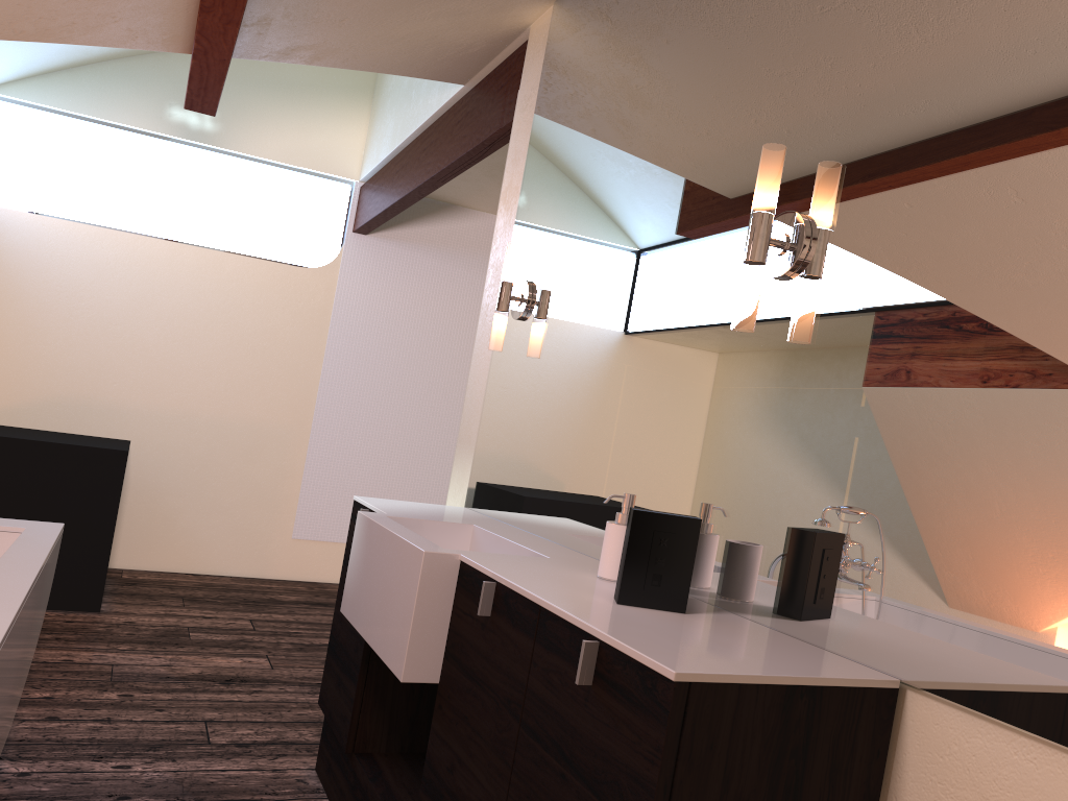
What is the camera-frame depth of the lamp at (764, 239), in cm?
164.0
